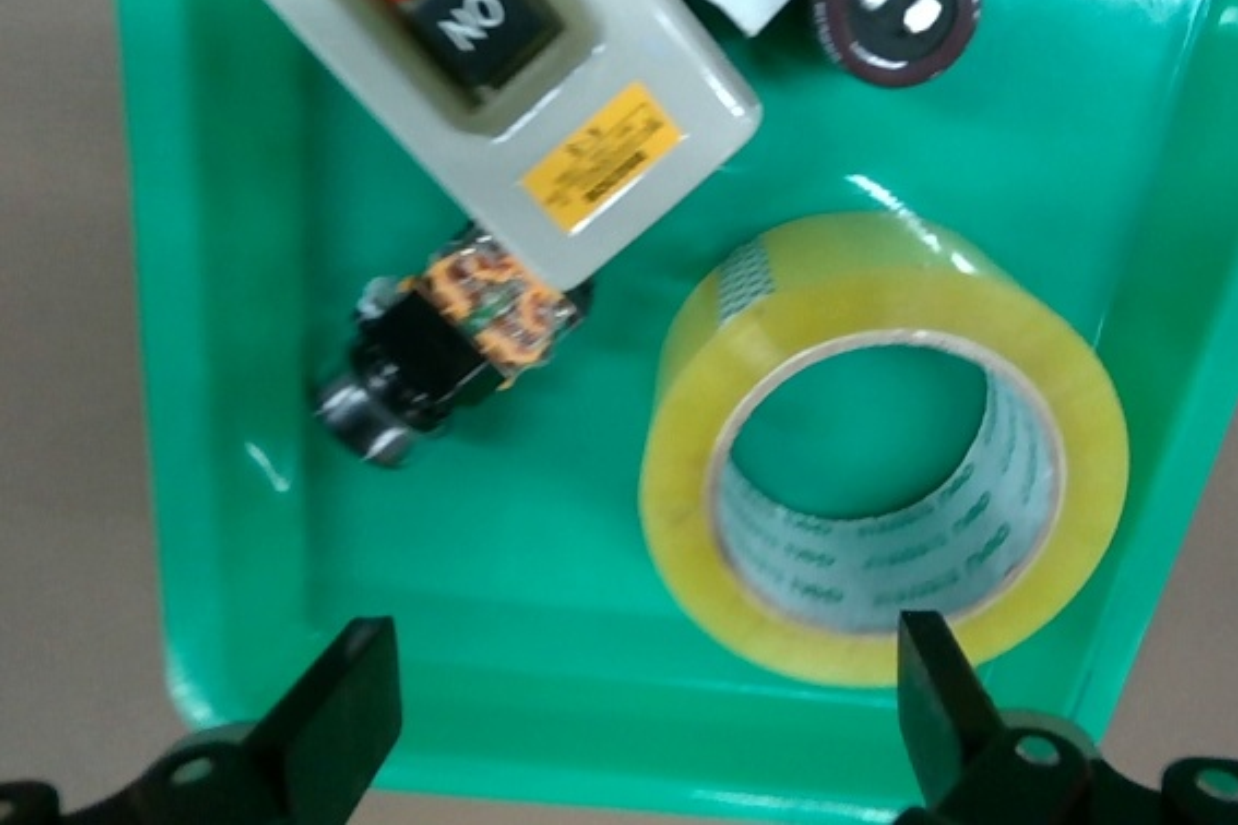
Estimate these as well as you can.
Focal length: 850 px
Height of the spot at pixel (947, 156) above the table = 0.0 cm
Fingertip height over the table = 8.2 cm
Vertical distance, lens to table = 21.6 cm
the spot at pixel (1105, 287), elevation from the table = 0.0 cm
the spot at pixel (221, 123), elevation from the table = 2.5 cm
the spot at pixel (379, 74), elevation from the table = 5.4 cm
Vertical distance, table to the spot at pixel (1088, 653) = 2.7 cm
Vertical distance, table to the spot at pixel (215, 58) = 2.5 cm
